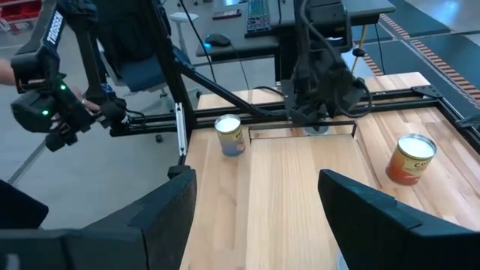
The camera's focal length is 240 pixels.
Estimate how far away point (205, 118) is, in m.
0.806
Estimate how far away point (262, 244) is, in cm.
34.9
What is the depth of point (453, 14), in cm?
290.4
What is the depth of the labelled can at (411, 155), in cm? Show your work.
Physical size ≈ 11.4 cm
Edge pixels: (398, 183), (422, 135)
Size in the image = sqrt((422 - 398)^2 + (183 - 135)^2) = 54 px
Depth = focal length * physical size / size in the image = 240 * 11.4 / 54 = 50.7 cm
